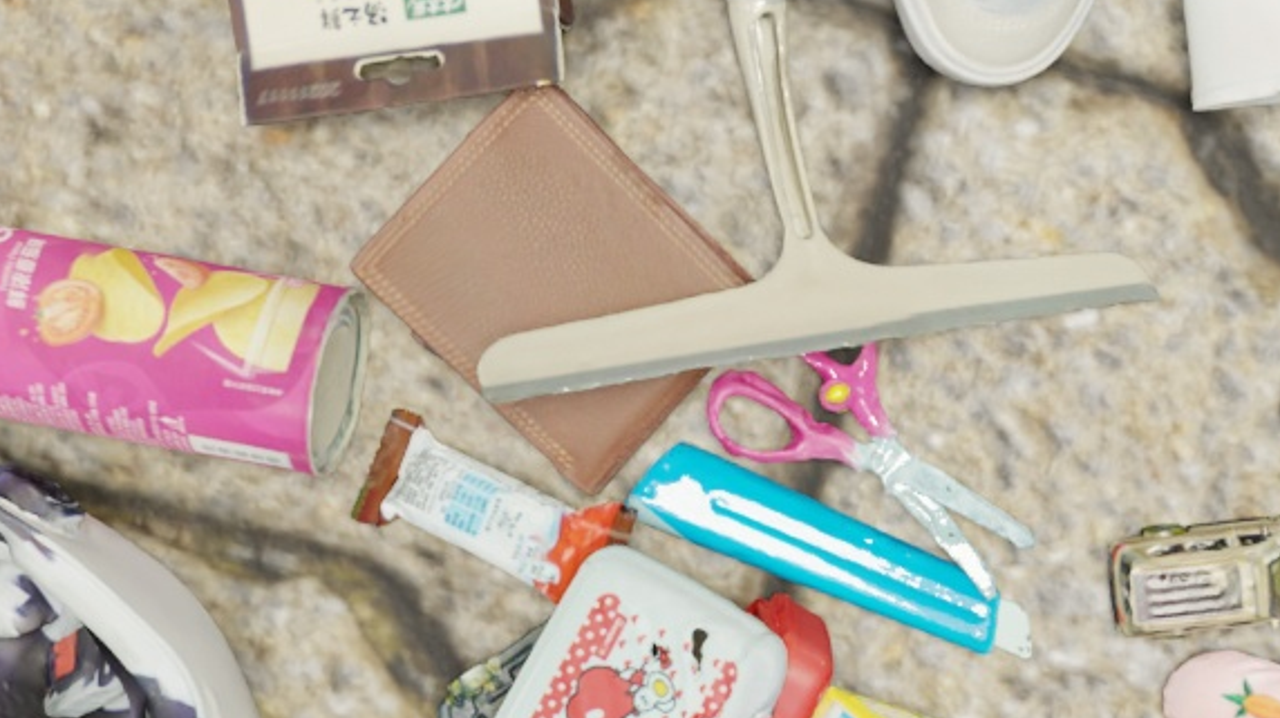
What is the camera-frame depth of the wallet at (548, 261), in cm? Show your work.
Edges: (439, 167), (682, 403)
True span across the view ≈ 12.2 cm
Span in pixels = √((682 − 439)² + (403 − 167)²) = 339 px
Focal length ≈ 2050 px
Depth = focal length × true span ÷ span in pixels = 2050 × 12.2 ÷ 339 = 73.8 cm
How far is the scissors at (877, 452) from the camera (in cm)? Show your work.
Edges: (721, 373), (1033, 543)
True span across the view ≈ 12.9 cm
Span in pixels = √((1033 − 721)² + (543 − 373)²) = 355 px
Depth = focal length × true span ÷ span in pixels = 2050 × 12.9 ÷ 355 = 74.5 cm
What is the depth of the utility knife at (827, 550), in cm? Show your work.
Edges: (644, 473), (1028, 629)
True span across the view ≈ 15.2 cm
Span in pixels = √((1028 − 644)² + (629 − 473)²) = 414 px
Depth = focal length × true span ÷ span in pixels = 2050 × 15.2 ÷ 414 = 75.3 cm
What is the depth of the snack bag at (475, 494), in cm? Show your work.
Edges: (379, 443), (624, 543)
True span across the view ≈ 9.6 cm
Span in pixels = √((624 − 379)² + (543 − 443)²) = 265 px
Depth = focal length × true span ÷ span in pixels = 2050 × 9.6 ÷ 265 = 74.3 cm
